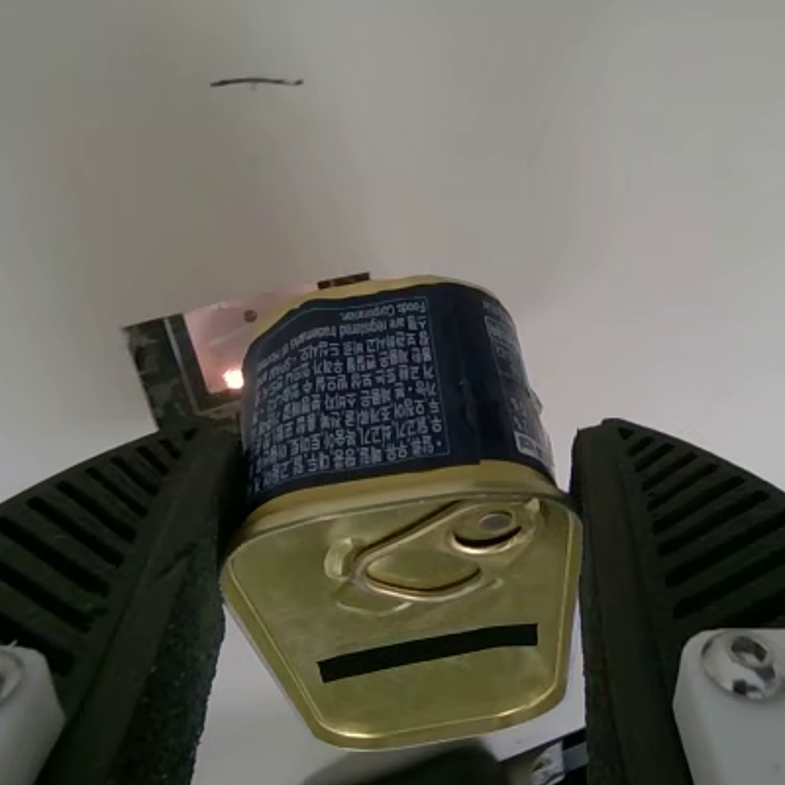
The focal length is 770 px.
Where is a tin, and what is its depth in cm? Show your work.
Pixel: (442, 681)
Endpoints: (402, 279), (402, 746)
Apparent size = 746 - 279 = 467 px
Actual size ≈ 8.4 cm
Distance = focal length · actual size / apparent size = 770 · 8.4 / 467 = 13.9 cm
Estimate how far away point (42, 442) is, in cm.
21.1
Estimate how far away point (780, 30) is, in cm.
23.2
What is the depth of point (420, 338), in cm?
12.4
